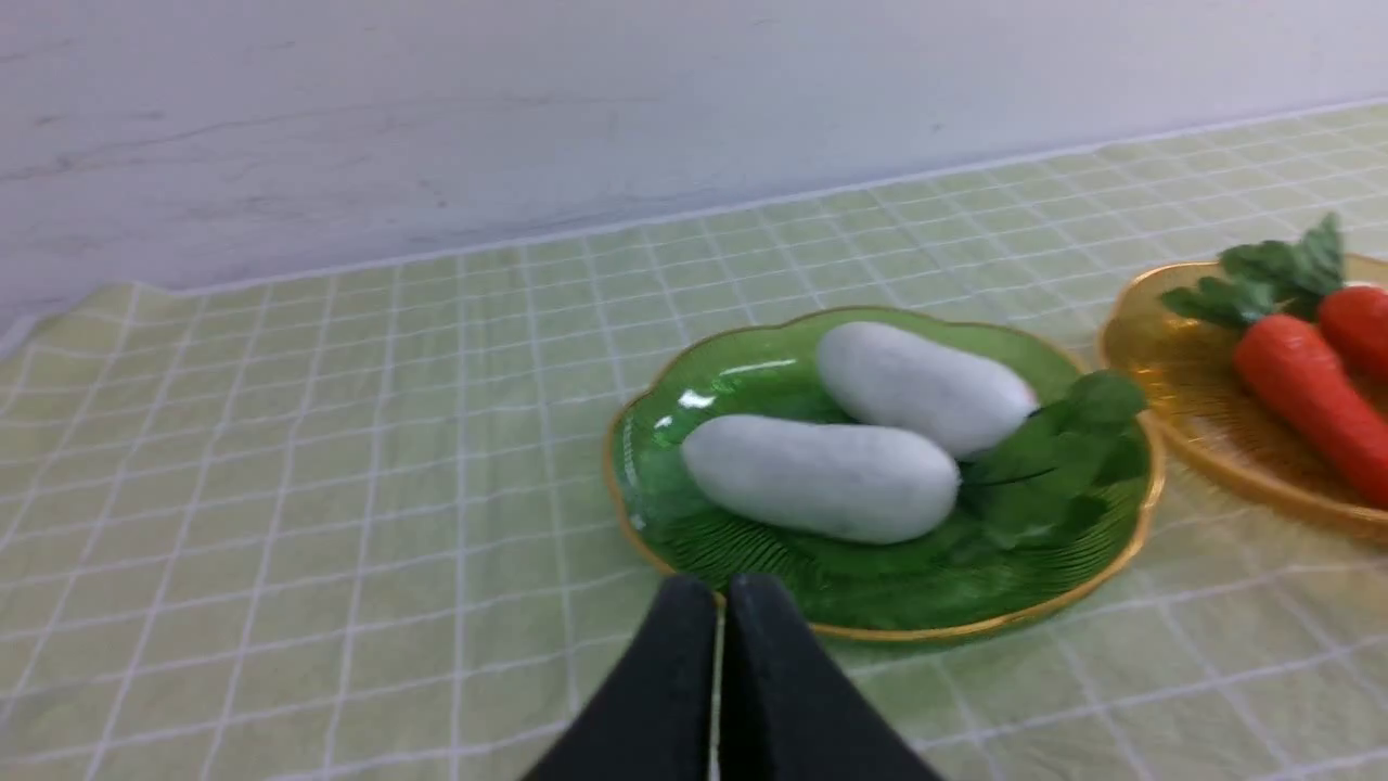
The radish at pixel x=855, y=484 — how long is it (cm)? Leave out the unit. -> 12.3
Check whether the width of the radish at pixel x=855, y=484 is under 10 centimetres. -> yes
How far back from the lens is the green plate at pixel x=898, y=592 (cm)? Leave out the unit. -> 42.3
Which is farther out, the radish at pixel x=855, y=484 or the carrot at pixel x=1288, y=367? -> carrot
